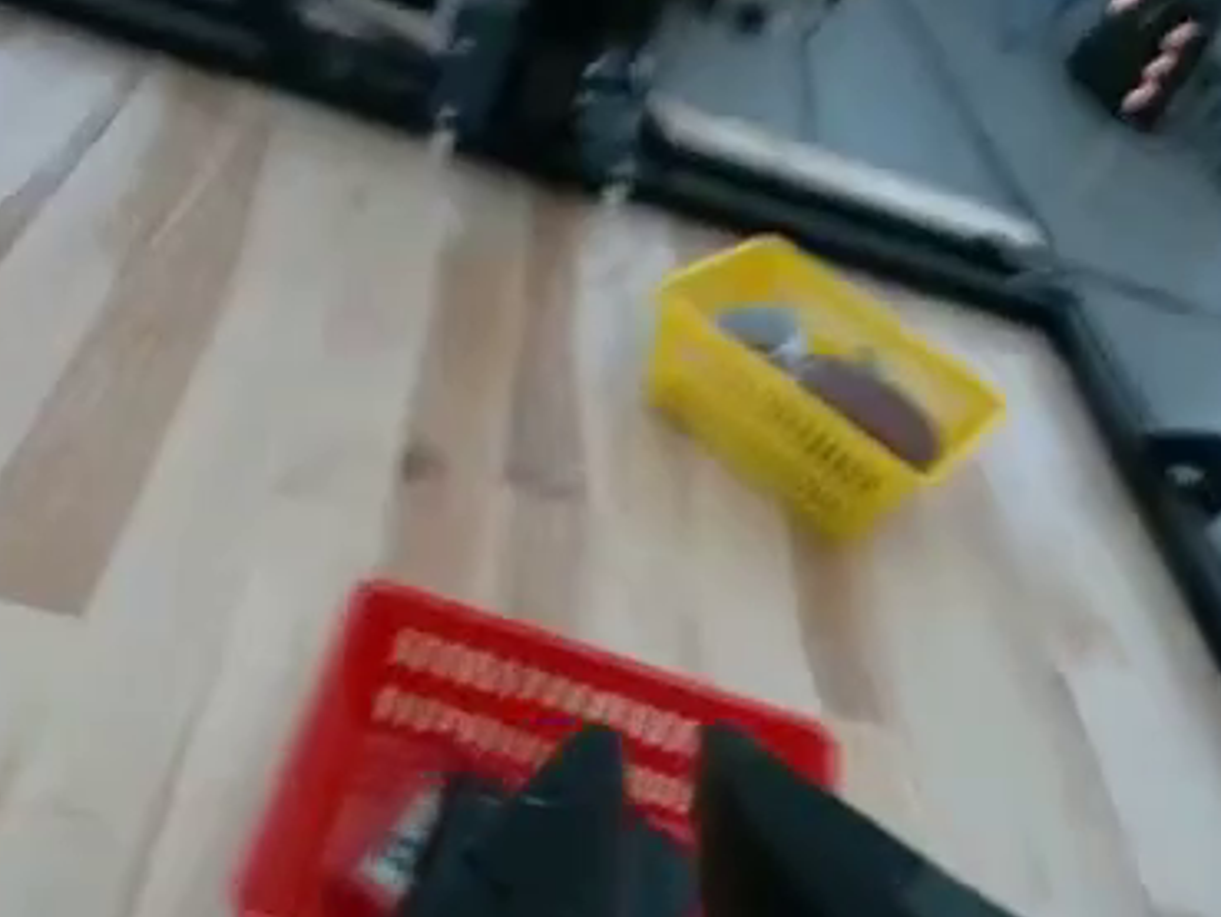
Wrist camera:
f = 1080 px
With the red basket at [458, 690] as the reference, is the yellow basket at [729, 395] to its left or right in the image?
Right
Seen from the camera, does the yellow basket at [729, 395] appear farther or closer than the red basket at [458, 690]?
Farther
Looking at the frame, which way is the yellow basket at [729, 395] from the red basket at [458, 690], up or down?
Up
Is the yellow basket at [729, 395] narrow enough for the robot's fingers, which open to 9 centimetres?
No
